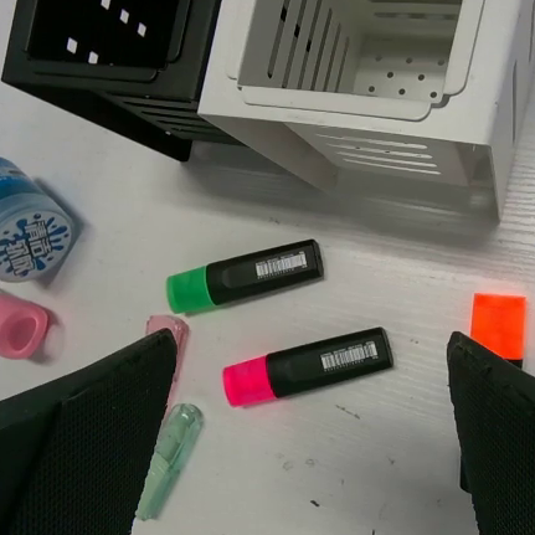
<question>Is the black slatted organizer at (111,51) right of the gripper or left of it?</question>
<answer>left</answer>
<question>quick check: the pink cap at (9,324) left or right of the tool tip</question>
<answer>left</answer>
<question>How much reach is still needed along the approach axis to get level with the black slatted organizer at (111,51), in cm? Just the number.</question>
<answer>17.1</answer>
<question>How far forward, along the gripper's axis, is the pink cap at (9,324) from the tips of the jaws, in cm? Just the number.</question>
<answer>11.1</answer>
